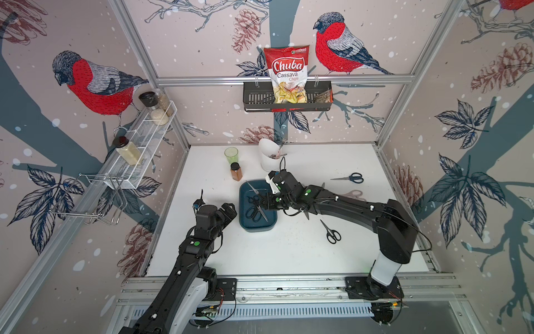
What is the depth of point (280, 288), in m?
0.762
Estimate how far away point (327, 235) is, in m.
0.873
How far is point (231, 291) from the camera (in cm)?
73.6
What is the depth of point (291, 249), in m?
0.854
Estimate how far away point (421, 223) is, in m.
0.941
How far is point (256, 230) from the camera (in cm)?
87.9
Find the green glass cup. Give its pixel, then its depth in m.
(232, 154), 1.107 m
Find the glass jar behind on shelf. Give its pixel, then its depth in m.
(164, 101), 0.862 m
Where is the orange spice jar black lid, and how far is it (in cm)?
(237, 174), 102.8 cm
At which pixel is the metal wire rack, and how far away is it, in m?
(94, 198), 0.597 m
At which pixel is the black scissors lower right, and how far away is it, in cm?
(333, 235), 87.0 cm
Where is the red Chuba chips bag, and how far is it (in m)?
(289, 76), 0.839 m
